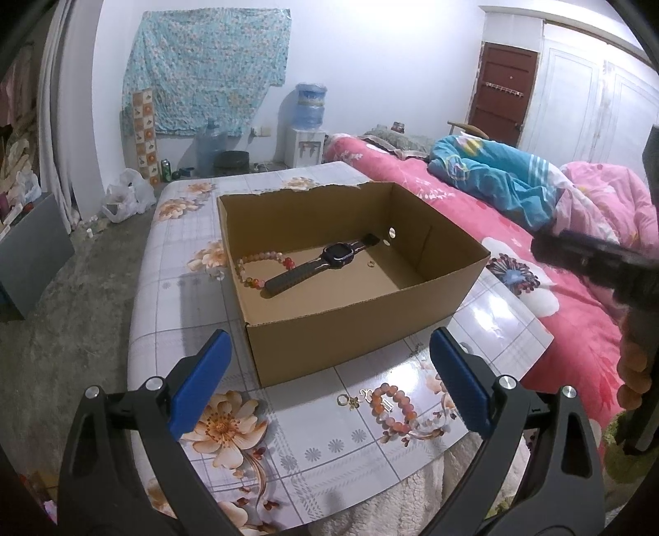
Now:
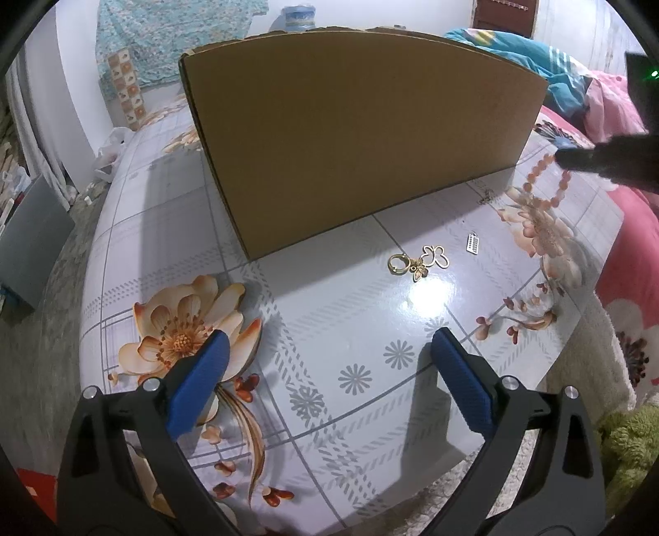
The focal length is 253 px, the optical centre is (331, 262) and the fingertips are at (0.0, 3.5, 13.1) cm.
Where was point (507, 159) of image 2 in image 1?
[446, 312]
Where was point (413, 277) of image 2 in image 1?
[350, 407]
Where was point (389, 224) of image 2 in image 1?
[343, 374]
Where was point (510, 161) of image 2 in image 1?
[449, 312]
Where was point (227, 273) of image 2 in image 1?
[247, 392]
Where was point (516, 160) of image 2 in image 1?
[455, 309]
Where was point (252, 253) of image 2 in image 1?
[263, 385]
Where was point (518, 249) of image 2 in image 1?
[426, 389]
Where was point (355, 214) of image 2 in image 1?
[323, 368]
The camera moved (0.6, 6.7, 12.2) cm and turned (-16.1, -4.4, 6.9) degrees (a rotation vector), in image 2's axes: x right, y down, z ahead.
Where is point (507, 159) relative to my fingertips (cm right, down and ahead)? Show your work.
In image 1: (446, 312)
Lens distortion: too large to triangulate
Depth ≈ 19.6 cm
Right of the camera ≈ 17.9 cm
Down from the camera ≈ -10.5 cm
Offset = (right, down, depth) - fingertips = (17.9, -10.5, 19.6) - (0.0, 3.5, 13.1) = (17.9, -14.0, 6.5) cm
If I closed now, would that point be between the fingertips? no
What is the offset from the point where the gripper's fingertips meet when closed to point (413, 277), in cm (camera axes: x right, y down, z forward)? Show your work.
In image 1: (350, 407)
Lens distortion: too large to triangulate
Depth ≈ 13.7 cm
Right of the camera ≈ 4.6 cm
Down from the camera ≈ 0.8 cm
Offset = (right, down, depth) - fingertips = (4.6, 0.8, 13.7) - (0.0, 3.5, 13.1) = (4.6, -2.7, 0.6) cm
If I closed now, would that point be between the fingertips? no
